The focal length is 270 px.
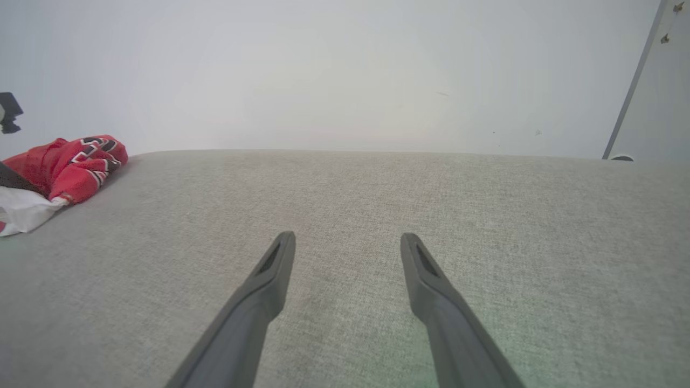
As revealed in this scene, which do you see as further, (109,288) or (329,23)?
(329,23)

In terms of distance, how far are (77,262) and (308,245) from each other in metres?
0.189

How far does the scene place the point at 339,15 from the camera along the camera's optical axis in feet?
1.370

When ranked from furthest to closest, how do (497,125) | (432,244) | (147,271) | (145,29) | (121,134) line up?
1. (121,134)
2. (145,29)
3. (497,125)
4. (147,271)
5. (432,244)

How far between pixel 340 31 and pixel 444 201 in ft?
1.275

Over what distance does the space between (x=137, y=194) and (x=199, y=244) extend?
16.8 centimetres

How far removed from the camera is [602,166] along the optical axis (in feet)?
0.665

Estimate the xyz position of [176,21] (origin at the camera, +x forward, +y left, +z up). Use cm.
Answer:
(51.9, 34.4, 39.3)

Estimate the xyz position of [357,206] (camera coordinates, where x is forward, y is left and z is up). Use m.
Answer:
(0.197, -0.009, 0.006)

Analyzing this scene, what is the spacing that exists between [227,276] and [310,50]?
45.0 centimetres

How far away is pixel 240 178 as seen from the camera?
0.278 metres

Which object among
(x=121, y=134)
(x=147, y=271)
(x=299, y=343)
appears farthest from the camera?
(x=121, y=134)

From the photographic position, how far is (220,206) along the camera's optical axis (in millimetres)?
230

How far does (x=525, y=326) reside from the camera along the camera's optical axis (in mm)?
108

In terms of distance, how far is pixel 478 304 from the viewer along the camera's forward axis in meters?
0.119

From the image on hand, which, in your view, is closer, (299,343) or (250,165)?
(299,343)

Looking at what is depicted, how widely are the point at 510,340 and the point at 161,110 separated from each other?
85.7 centimetres

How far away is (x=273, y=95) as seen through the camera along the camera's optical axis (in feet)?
1.783

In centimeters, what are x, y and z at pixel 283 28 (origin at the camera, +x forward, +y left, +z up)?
(46.0, 11.0, 32.8)

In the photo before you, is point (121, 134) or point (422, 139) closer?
point (422, 139)

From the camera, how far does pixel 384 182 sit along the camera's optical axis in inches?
8.82

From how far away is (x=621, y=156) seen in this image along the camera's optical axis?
17.48 inches

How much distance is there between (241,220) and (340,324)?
0.409ft
